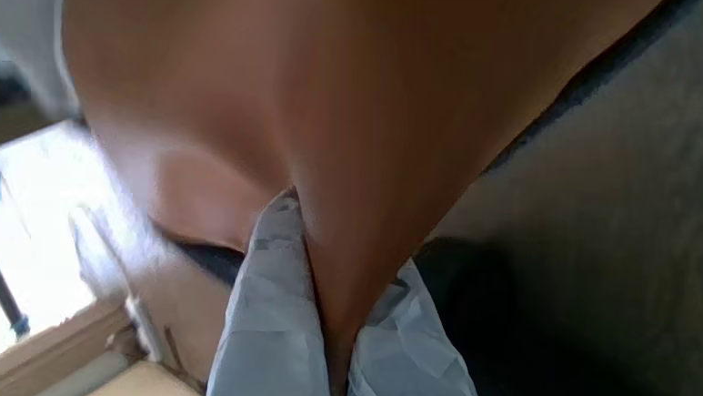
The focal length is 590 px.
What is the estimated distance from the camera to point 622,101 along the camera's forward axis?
500mm

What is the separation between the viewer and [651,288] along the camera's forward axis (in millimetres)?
543

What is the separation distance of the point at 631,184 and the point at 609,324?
5.75 inches

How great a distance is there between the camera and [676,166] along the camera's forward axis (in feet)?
1.609

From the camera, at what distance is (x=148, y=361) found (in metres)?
1.676

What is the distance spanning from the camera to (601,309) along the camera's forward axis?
0.583 m

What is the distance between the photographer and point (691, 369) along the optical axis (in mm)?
546

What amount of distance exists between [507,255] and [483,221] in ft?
0.140

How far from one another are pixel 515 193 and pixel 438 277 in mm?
111

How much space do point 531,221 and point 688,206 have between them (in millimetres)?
137

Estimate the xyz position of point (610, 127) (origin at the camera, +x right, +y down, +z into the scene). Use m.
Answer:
(0.205, -0.055, 0.513)

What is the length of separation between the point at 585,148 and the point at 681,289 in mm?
141

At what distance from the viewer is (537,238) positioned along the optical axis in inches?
23.80

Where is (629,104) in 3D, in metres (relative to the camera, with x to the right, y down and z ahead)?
(0.212, -0.071, 0.497)

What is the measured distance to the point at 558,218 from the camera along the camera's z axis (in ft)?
1.897

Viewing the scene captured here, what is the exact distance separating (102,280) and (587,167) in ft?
5.632

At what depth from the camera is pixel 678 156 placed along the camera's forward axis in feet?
1.595

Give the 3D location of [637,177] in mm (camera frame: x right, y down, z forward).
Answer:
(228, -15, 515)
